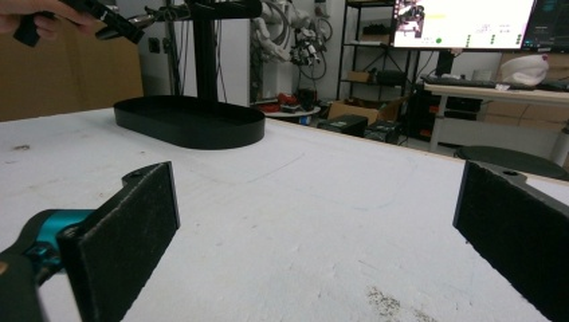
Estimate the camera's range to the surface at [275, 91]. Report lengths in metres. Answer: Estimated at 3.311 metres.
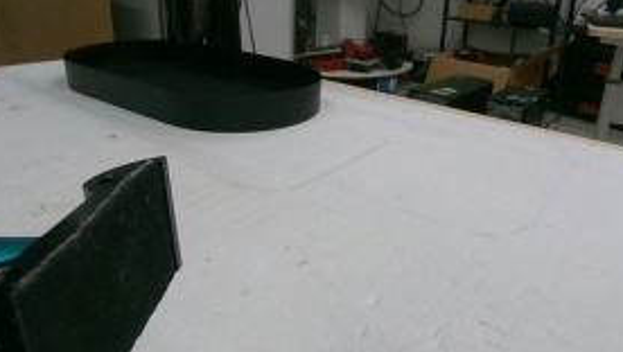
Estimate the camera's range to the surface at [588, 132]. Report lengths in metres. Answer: Estimated at 2.405 metres.
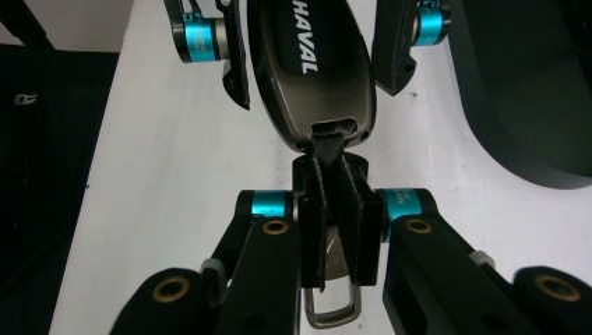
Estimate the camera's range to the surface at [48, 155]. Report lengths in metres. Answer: Estimated at 0.392 metres.
